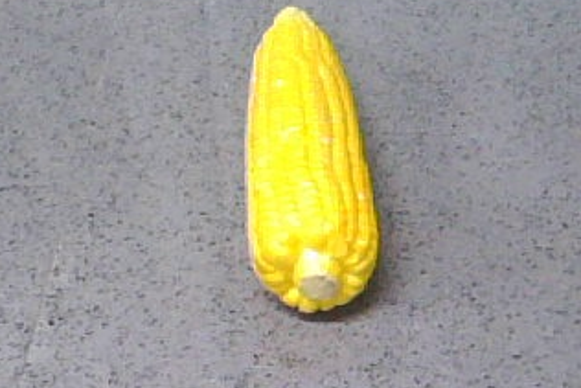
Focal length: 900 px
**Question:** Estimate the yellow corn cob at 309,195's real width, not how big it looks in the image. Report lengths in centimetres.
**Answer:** 4.7

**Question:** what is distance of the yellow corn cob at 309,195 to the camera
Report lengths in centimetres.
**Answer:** 33.7

